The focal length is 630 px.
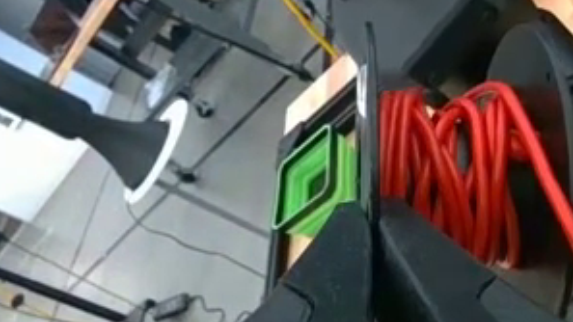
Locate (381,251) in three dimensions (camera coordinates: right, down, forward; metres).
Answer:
(0.014, 0.013, 0.089)

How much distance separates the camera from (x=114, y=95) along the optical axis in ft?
14.939

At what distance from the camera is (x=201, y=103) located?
488.4cm

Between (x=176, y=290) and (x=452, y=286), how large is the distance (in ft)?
11.544

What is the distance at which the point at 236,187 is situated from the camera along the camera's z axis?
349.5cm

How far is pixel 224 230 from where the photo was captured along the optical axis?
332.5 cm

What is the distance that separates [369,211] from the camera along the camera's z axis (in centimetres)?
9.8

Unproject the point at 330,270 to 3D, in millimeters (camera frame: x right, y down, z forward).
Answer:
(5, 13, 76)

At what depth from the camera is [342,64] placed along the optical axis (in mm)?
981

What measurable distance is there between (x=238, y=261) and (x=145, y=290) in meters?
1.096

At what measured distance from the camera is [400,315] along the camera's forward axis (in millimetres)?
85

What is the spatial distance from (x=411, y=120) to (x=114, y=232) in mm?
4842

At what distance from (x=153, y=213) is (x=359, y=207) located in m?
4.455

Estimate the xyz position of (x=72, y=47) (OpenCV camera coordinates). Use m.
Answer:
(-1.122, -0.603, 3.319)

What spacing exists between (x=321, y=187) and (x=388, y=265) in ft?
2.434

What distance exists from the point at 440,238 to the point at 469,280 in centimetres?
1.4

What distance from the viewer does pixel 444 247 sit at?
84mm

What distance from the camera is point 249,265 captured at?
2.895m
